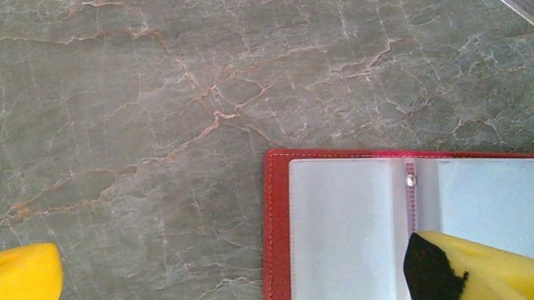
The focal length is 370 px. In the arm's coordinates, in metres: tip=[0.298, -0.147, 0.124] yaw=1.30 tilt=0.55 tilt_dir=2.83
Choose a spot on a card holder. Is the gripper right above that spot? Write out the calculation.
Card holder: pixel (277, 246)
Where the gripper would land: (229, 197)
Offset right in the picture ≈ 0.026 m
Offset up in the picture ≈ -0.027 m
Picture right, in the arm's axes = (cos(yaw), sin(yaw)) = (cos(1.30), sin(1.30)) = (0.267, 0.964)
Picture up, in the arm's axes = (-sin(yaw), cos(yaw)) = (-0.964, 0.267)
Move = offset right · picture right + offset up · picture up = 0.026 · (0.267, 0.964) + (-0.027) · (-0.964, 0.267) = (0.033, 0.018) m
Goal = tip + move = (0.298, -0.147) + (0.033, 0.018) = (0.331, -0.129) m
Length of the move = √(0.033² + 0.018²) = 0.038 m
Lined up (within 0.02 m)? 0.038 ≥ 0.02, so no
